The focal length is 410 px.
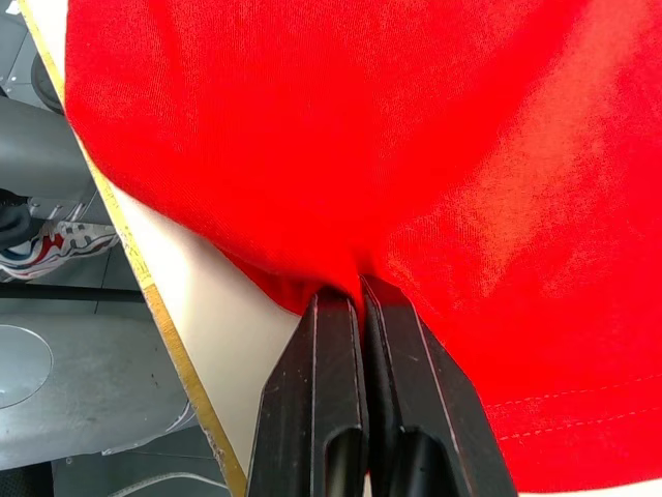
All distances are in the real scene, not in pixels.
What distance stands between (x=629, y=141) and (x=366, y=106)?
0.249ft

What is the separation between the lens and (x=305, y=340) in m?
0.069

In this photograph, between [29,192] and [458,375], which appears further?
[29,192]

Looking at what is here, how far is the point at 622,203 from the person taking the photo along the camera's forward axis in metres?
0.110

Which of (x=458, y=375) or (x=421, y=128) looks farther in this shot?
(x=421, y=128)

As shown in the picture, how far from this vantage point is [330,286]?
0.283 ft

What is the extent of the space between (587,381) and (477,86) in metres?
0.081

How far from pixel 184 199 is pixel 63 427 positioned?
20.5cm

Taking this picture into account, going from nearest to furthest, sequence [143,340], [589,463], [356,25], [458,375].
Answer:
1. [458,375]
2. [589,463]
3. [356,25]
4. [143,340]

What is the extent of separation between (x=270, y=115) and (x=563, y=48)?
0.282ft

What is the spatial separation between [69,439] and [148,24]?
0.234 meters

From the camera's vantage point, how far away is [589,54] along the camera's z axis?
11.6cm

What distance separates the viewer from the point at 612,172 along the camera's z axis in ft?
0.367

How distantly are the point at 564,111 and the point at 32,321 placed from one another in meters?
0.286

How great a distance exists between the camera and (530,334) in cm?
9.9

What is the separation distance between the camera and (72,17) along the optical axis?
0.379 ft

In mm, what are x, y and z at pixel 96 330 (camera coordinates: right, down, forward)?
(-156, 57, 270)

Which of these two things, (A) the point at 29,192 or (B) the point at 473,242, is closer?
(B) the point at 473,242

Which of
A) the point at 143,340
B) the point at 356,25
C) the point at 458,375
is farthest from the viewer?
the point at 143,340

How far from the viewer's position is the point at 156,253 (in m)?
0.102

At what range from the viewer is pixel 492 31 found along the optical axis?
11.4 centimetres

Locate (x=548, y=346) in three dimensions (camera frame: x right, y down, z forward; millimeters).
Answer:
(54, 25, 99)

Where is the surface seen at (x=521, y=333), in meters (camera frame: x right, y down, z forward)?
(0.047, 0.021, 0.099)
